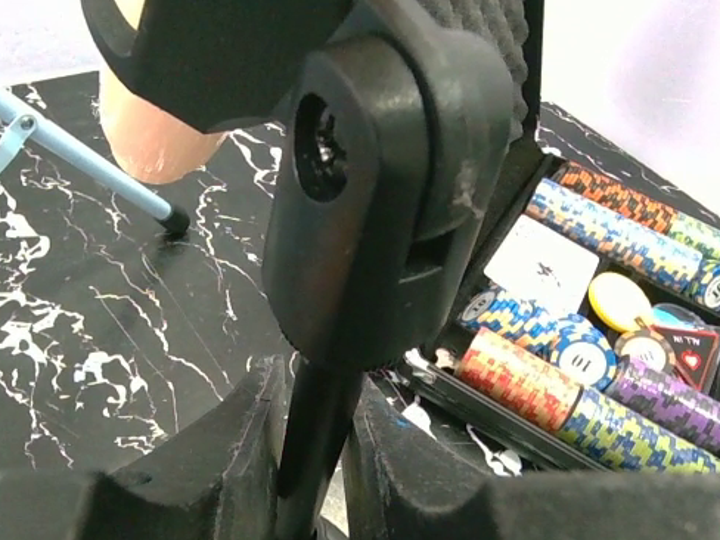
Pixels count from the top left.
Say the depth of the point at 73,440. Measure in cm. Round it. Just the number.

30

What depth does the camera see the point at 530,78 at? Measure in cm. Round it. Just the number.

52

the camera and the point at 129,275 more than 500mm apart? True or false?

false

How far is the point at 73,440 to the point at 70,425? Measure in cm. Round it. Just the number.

1

